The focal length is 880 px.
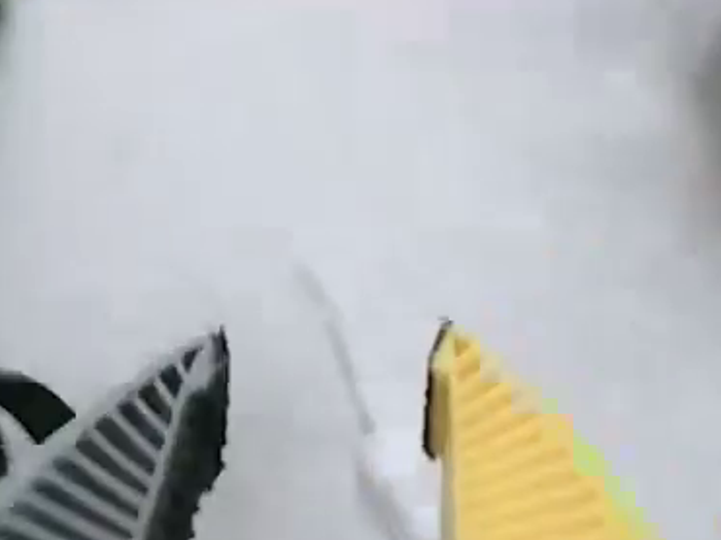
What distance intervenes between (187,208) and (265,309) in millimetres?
69

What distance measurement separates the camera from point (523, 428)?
0.365 feet

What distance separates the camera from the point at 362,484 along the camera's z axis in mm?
301

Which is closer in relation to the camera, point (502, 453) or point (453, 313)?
point (502, 453)

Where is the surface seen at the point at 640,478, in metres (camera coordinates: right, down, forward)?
(0.080, 0.059, 0.262)

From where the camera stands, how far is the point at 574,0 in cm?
32.4

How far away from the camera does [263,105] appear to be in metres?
0.381

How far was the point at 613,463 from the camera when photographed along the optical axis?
26.7 centimetres

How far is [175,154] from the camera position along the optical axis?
1.304 feet

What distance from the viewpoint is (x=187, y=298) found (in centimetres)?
36.4

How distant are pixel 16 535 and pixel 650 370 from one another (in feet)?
0.709

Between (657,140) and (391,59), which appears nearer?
(657,140)

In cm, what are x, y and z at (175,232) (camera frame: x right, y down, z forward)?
(-8.1, -1.7, 38.1)

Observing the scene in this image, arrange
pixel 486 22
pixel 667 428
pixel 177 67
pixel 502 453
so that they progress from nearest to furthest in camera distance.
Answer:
pixel 502 453
pixel 667 428
pixel 486 22
pixel 177 67

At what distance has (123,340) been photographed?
0.374 meters

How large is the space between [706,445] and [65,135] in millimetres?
334

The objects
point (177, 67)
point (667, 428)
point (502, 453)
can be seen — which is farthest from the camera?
point (177, 67)

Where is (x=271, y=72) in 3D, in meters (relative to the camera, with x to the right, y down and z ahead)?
(-0.040, -0.088, 0.386)

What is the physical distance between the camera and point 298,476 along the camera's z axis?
314mm

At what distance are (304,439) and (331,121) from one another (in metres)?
0.129

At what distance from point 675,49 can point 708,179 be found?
50 mm

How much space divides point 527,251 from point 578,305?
0.085ft

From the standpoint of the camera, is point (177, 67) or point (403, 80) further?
point (177, 67)
